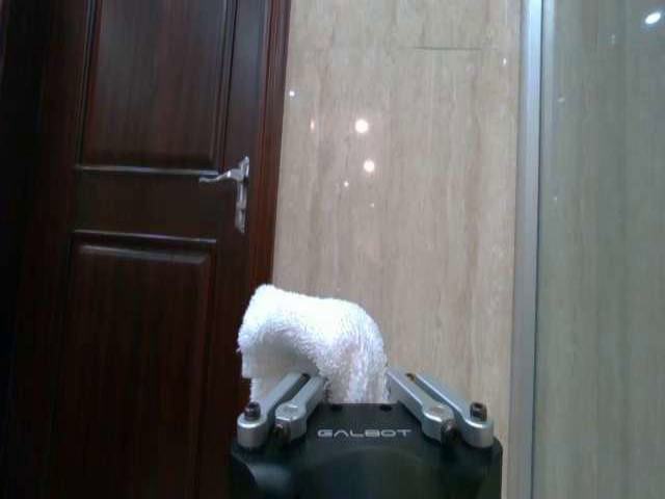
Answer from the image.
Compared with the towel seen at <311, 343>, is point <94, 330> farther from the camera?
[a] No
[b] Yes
b
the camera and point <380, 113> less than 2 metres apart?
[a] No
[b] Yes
b
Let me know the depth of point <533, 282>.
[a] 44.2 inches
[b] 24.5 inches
b
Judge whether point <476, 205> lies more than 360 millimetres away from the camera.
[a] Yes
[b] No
a
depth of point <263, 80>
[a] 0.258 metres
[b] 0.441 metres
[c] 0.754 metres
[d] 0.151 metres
c
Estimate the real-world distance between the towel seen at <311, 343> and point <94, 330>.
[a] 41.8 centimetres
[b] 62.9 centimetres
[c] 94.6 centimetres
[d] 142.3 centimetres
c
